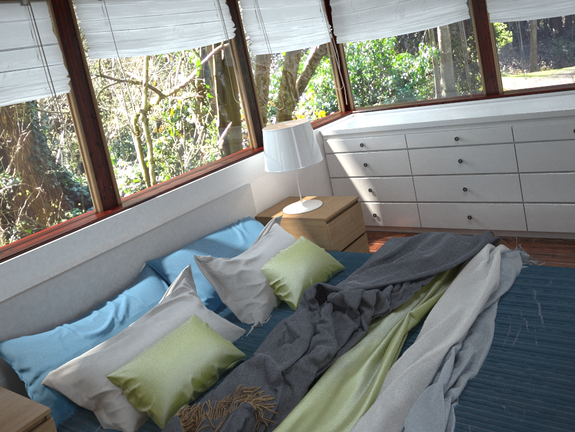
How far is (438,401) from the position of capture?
190 centimetres

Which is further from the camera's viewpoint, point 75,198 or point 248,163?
point 248,163

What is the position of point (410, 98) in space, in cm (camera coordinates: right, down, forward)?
(109, -102, 467)

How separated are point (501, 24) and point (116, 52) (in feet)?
9.42

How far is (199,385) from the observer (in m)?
2.32

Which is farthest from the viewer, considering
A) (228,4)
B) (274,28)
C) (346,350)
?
(274,28)

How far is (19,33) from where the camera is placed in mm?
2610

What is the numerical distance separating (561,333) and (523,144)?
1.71 meters

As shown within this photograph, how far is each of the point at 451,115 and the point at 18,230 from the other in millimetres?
2916

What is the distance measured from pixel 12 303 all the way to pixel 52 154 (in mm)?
749

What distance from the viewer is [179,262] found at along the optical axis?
3079 mm

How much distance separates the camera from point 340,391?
2043 mm

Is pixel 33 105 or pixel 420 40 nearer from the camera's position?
pixel 33 105

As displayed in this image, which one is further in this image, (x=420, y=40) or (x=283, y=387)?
(x=420, y=40)

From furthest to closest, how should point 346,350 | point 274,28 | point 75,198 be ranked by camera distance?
point 274,28, point 75,198, point 346,350

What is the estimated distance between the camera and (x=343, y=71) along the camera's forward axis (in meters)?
4.95

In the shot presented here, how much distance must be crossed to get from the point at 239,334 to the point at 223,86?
1.82 m

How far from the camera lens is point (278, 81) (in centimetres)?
427

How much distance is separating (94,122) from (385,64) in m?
2.71

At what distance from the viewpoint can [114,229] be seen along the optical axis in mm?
2985

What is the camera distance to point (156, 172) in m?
3.36

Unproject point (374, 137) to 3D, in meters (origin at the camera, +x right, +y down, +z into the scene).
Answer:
(0.68, -0.61, 4.21)

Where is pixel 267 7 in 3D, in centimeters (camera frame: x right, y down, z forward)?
(-16, -162, 407)
